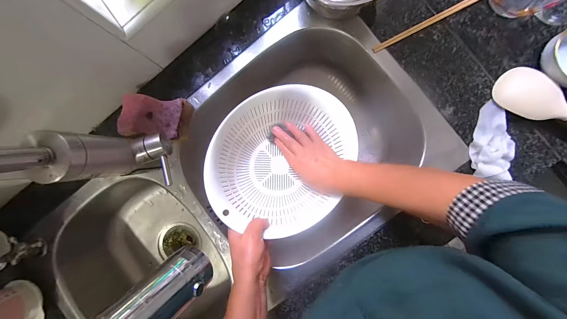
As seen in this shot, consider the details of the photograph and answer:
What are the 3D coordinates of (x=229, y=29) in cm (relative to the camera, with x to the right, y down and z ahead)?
(-9.9, -24.1, 45.0)

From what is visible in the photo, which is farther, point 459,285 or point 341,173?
point 341,173

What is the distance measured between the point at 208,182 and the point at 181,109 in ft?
0.434

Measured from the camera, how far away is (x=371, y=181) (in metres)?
0.347

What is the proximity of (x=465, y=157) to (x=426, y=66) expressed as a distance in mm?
169

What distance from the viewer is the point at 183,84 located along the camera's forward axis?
1.520 ft

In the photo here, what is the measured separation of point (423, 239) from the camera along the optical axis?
41.4 cm

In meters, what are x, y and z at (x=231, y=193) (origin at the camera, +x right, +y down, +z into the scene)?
(-0.094, 0.061, 0.438)

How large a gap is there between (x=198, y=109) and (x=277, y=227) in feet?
0.853

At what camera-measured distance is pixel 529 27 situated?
1.351ft

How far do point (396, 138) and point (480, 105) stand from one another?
0.461ft

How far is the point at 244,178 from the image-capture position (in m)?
0.490

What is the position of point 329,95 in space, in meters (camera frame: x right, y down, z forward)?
(0.086, -0.118, 0.449)

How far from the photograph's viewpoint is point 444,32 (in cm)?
41.9

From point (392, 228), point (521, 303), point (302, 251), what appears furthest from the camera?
point (302, 251)

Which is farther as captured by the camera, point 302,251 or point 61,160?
point 302,251

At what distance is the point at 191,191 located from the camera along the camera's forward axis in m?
0.455

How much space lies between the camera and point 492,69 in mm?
416

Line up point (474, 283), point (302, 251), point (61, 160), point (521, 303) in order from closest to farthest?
point (521, 303) → point (474, 283) → point (61, 160) → point (302, 251)

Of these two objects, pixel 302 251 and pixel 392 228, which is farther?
pixel 302 251

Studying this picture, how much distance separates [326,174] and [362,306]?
0.191 meters

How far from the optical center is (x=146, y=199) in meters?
0.610
